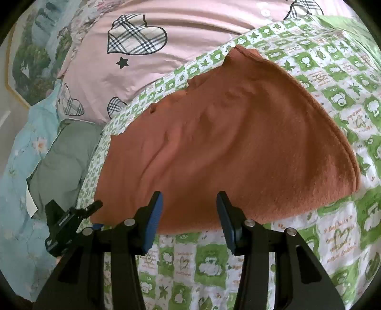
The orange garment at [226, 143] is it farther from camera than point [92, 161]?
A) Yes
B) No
B) No
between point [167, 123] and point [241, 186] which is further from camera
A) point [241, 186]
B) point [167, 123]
B) point [167, 123]
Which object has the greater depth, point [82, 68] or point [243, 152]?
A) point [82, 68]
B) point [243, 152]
A) point [82, 68]
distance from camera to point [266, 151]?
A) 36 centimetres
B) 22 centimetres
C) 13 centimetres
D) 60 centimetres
C) 13 centimetres
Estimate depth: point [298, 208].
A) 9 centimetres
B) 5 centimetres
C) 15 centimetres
A) 9 centimetres
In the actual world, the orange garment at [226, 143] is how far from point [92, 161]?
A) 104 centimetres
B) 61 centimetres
B) 61 centimetres
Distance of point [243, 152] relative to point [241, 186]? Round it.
4 centimetres
